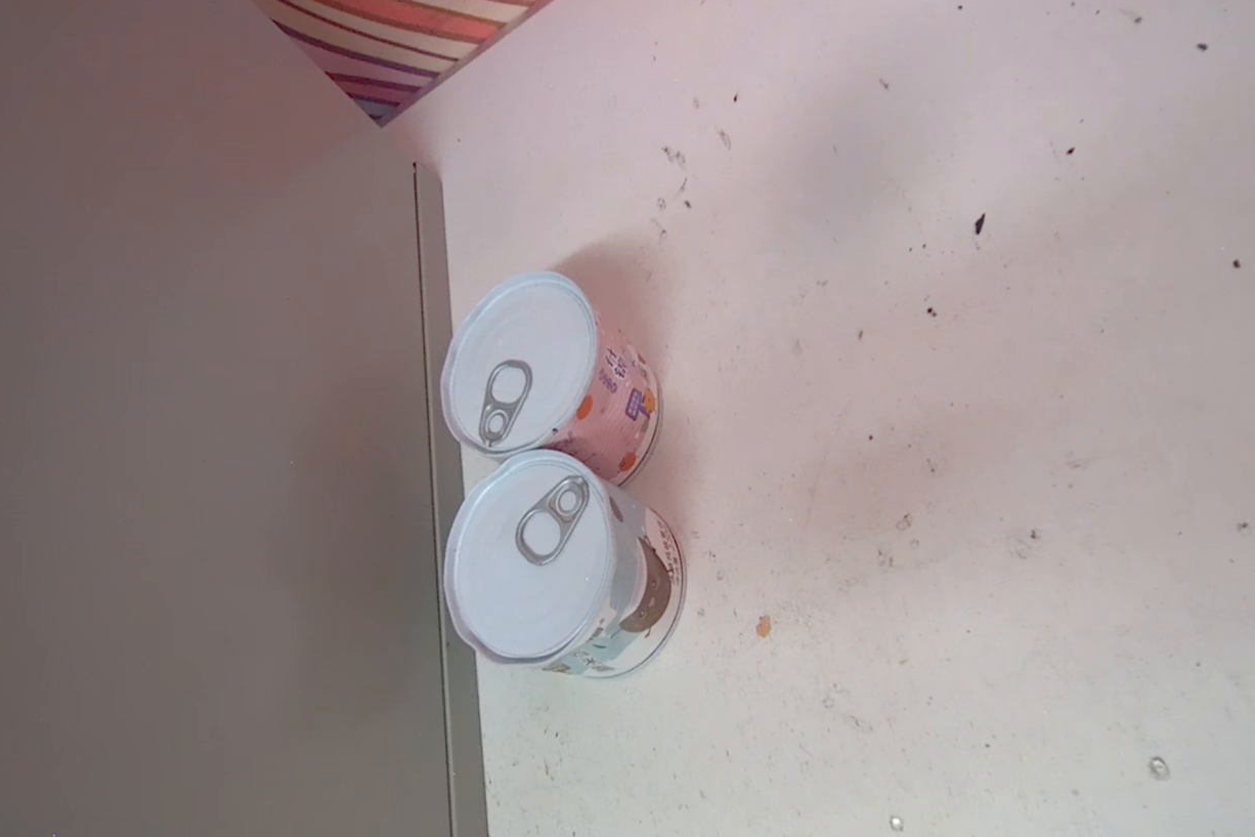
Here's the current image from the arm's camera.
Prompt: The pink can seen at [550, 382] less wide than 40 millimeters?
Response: no

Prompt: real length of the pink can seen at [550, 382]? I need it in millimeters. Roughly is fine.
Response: At its longest, the pink can seen at [550, 382] measures roughly 90 millimeters.

